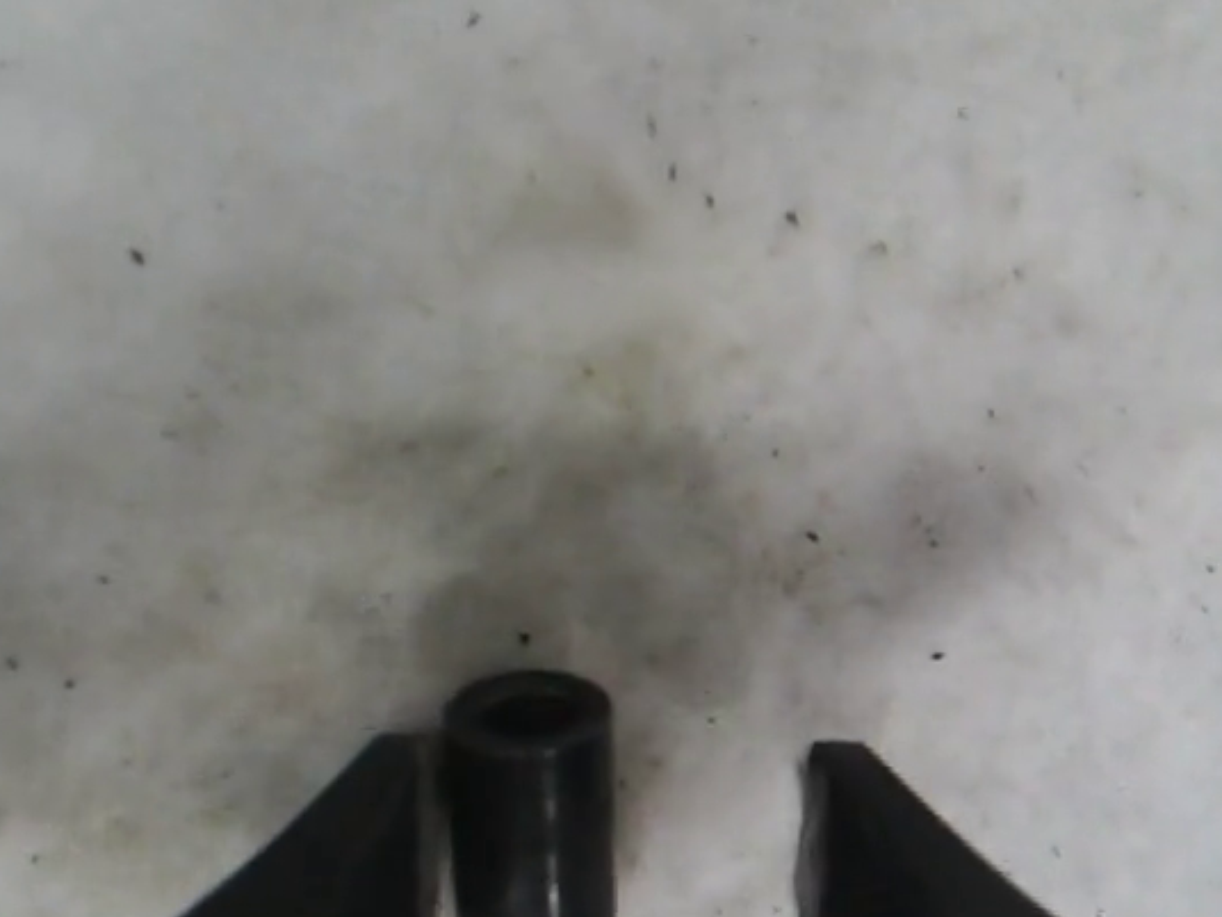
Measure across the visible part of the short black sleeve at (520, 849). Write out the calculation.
Physical size: about 1.6 cm
Edge pixels: (452, 851), (611, 847)
Size in the image = sqrt((611 - 452)^2 + (851 - 847)^2) = 159 px
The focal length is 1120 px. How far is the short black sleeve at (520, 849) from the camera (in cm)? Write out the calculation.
Distance from the camera = focal length * physical size / size in the image = 1120 * 1.6 / 159 = 11.3 cm
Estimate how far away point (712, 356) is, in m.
0.122
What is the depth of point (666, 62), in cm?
11.1
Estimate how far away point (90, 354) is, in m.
0.100
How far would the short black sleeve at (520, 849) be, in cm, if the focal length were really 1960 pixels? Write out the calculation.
Distance from the camera = focal length * physical size / size in the image = 1960 * 1.6 / 159 = 19.7 cm
